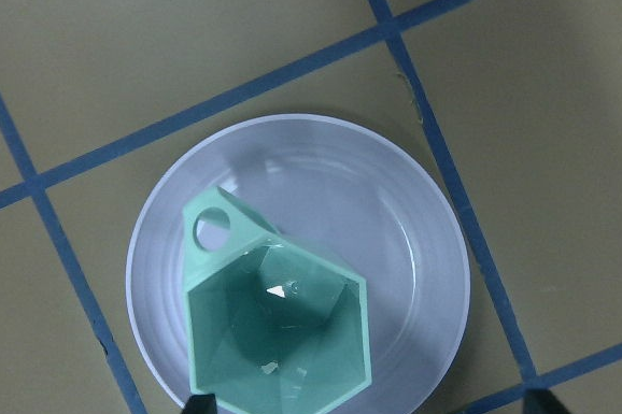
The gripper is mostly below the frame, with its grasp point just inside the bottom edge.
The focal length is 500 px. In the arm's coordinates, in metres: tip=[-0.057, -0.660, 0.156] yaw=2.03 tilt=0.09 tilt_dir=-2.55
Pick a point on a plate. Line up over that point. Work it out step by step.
Plate: pixel (333, 184)
Going straight down, the gripper lands at: (359, 354)
Offset right in the picture ≈ -0.011 m
Offset up in the picture ≈ 0.078 m
Picture right, in the arm's axes = (cos(yaw), sin(yaw)) = (cos(2.03), sin(2.03)) = (-0.443, 0.896)
Picture up, in the arm's axes = (-sin(yaw), cos(yaw)) = (-0.896, -0.443)
Move = offset right × picture right + offset up × picture up = -0.011 × (-0.443, 0.896) + 0.078 × (-0.896, -0.443) = (-0.065, -0.044) m
Target = tip + move = (-0.057, -0.660) + (-0.065, -0.044) = (-0.122, -0.704) m
Length of the move = √((-0.065)² + (-0.044)²) = 0.078 m
Lined up before the move (within 0.02 m)? 0.078 ≥ 0.02, so no
